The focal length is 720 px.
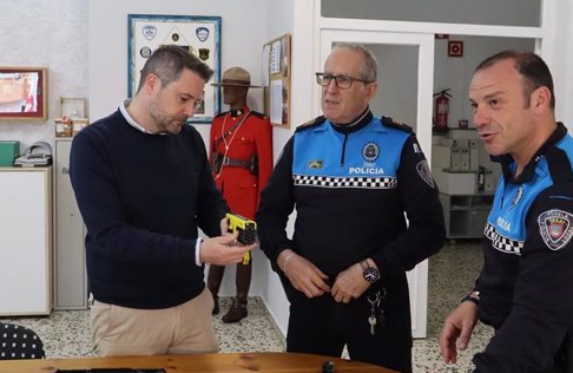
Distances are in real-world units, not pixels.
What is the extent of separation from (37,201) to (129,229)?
3184 millimetres

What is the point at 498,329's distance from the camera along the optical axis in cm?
165

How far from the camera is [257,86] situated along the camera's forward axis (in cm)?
549

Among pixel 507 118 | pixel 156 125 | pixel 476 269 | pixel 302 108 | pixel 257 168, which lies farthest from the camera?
pixel 476 269

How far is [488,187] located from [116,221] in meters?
7.19

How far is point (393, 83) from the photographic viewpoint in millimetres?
4441

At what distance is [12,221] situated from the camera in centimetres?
504

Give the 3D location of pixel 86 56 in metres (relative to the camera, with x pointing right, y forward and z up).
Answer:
(-1.55, 5.61, 1.01)

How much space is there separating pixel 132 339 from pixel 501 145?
51.0 inches

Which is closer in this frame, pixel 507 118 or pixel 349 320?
pixel 507 118

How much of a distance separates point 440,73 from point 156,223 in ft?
24.3

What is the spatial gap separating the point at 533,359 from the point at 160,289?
47.7 inches

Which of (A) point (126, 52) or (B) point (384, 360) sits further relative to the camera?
(A) point (126, 52)

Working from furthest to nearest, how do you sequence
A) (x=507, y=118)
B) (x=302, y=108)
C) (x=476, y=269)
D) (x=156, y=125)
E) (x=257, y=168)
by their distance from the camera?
(x=476, y=269) > (x=257, y=168) > (x=302, y=108) > (x=156, y=125) > (x=507, y=118)

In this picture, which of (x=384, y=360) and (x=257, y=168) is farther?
(x=257, y=168)

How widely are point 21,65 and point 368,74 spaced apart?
152 inches

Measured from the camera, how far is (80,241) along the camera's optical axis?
5307mm

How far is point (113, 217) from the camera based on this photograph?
217cm

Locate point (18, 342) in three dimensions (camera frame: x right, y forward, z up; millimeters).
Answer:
(-846, 2273, -493)

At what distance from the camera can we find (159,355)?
2.04 m

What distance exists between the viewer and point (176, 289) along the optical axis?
91.4 inches

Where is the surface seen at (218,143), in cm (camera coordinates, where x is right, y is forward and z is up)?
(-50, 532, 32)

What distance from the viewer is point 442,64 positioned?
29.8ft
